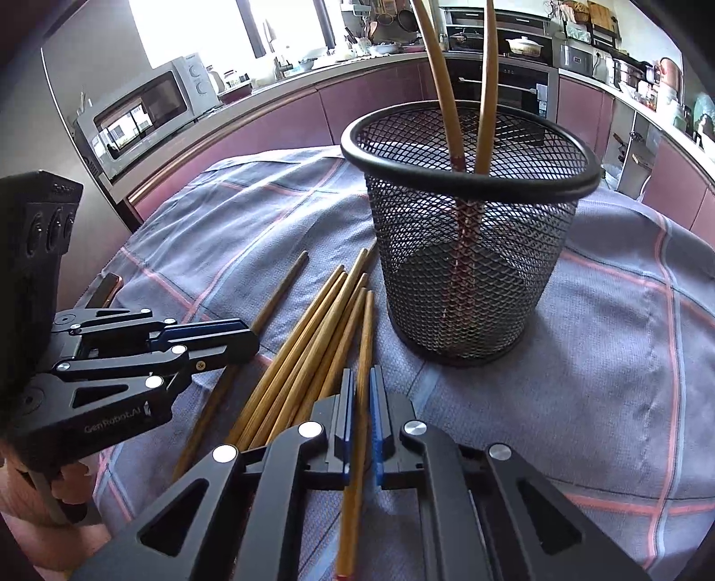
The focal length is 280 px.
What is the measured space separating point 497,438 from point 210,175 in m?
0.471

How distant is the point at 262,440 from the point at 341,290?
0.091 metres

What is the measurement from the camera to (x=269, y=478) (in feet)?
0.186

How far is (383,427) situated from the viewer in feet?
0.268

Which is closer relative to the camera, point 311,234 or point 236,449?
point 236,449

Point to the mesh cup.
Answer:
(469,286)

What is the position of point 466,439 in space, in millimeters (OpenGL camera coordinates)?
(45, -55, -100)

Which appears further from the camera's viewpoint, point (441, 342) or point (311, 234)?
point (311, 234)

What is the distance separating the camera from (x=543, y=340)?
11.8 cm

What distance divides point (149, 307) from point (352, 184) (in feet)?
0.726

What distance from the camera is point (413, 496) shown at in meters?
0.091

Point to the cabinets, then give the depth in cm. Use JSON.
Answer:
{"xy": [277, 125], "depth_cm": 66.3}

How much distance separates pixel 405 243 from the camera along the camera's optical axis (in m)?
0.083

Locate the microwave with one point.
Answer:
[147, 111]

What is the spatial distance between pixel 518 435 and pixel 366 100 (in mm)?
1310

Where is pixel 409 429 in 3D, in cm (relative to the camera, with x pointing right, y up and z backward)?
(1.5, -3.7, -7.8)

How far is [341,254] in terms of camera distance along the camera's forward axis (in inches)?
7.09

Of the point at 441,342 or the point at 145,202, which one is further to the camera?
the point at 145,202

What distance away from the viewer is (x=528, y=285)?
8.1cm

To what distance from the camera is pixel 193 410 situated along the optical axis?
133 mm
